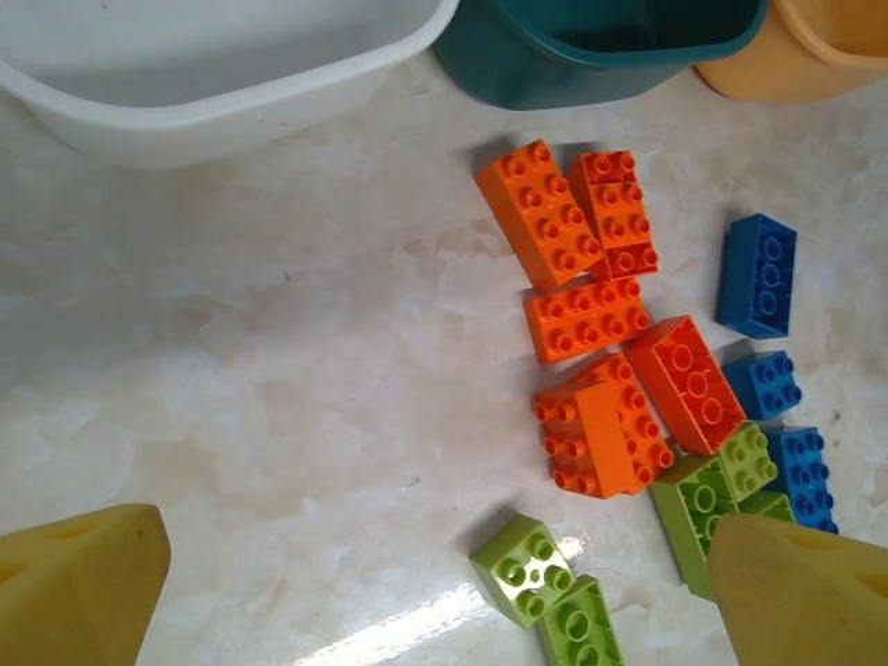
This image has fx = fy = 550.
With pixel columns counted from the left edge, is the centre column minus the white bowl located at (149, 83)'s column negative or positive? positive
As the wrist camera sees it, which direction, right or left, takes the gripper away from contact with the orange brick located at (537, 214)? left
Would the white bowl located at (149, 83) be cut away before the middle if you cropped the photo bit by bit from its left side? yes
